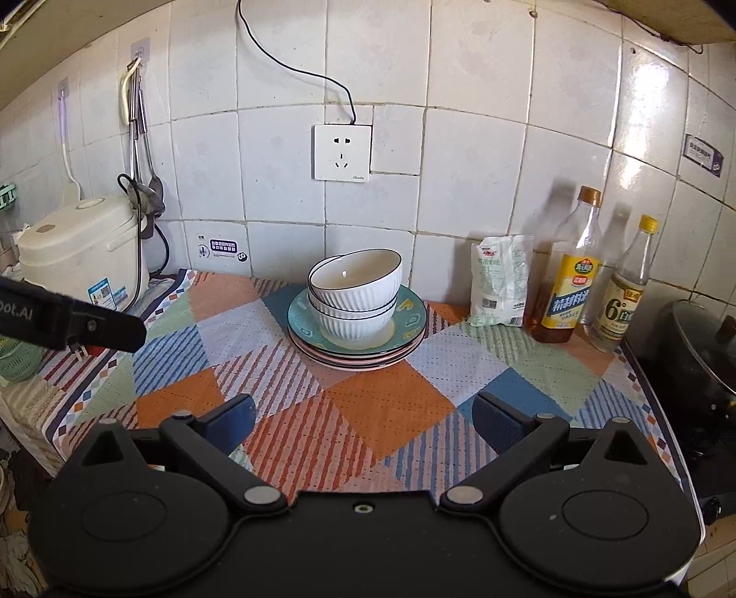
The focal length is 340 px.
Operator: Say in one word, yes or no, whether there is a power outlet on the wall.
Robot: Yes
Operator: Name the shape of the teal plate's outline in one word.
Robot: Round
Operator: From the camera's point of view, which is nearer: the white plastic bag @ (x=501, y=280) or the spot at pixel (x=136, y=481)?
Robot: The spot at pixel (x=136, y=481)
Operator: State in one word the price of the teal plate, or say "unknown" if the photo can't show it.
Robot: Unknown
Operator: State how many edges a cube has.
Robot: Twelve edges
